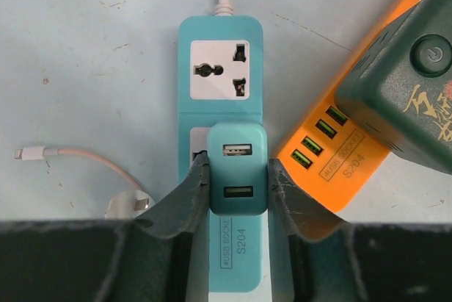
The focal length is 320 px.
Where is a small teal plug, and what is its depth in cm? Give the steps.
Location: (235, 138)
Edges: (236, 122), (238, 214)
Apparent size = √((238 − 236)² + (214 − 122)²) = 92 px
Real size ≈ 3.9 cm
Distance from the camera = focal length × real size ÷ apparent size = 320 × 3.9 ÷ 92 = 13.6 cm
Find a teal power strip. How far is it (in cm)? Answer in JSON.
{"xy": [219, 83], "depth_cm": 17.7}
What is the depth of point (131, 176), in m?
0.21
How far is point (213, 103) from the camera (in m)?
0.18
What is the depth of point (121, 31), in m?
0.21
